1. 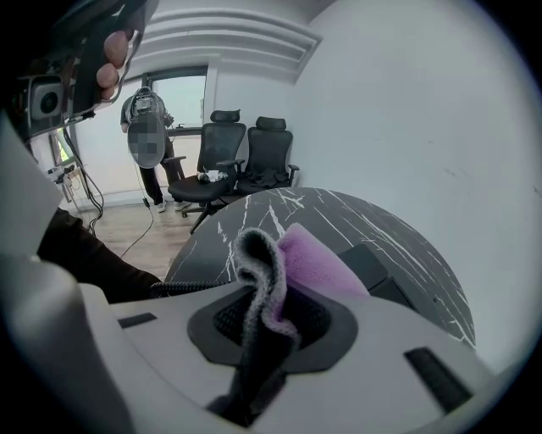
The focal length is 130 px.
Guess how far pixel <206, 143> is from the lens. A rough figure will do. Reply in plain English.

About 1127 mm.

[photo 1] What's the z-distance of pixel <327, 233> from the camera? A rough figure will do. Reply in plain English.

Maybe 289 mm.

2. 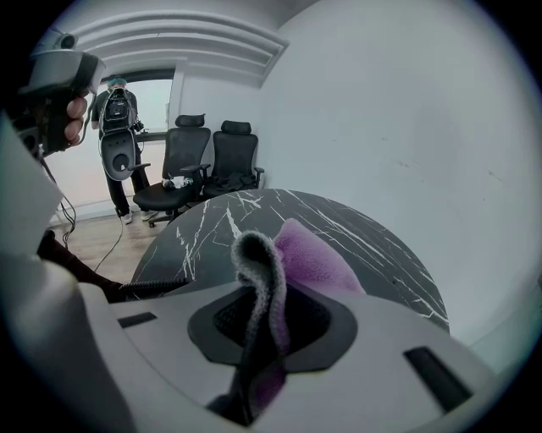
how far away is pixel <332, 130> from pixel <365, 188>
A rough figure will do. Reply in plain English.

I'd say 399 mm.

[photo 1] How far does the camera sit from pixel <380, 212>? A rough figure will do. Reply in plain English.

Roughly 443 mm from the viewpoint.

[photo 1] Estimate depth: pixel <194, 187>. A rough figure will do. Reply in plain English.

Its depth is about 939 mm.

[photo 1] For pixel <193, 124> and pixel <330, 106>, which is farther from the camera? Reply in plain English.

The farther one is pixel <193, 124>.

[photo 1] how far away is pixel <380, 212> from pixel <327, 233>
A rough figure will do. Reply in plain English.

My estimate is 358 mm.

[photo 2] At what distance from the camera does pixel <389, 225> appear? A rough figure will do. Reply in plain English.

It's roughly 456 mm from the lens.

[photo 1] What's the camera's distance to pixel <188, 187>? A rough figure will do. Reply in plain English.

I'd say 922 mm.

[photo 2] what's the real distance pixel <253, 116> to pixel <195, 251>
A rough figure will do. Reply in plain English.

I'd say 1690 mm.

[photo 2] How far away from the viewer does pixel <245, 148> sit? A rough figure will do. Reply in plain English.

It's about 1358 mm away.

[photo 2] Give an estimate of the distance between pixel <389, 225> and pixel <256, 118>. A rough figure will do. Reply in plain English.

approx 1691 mm

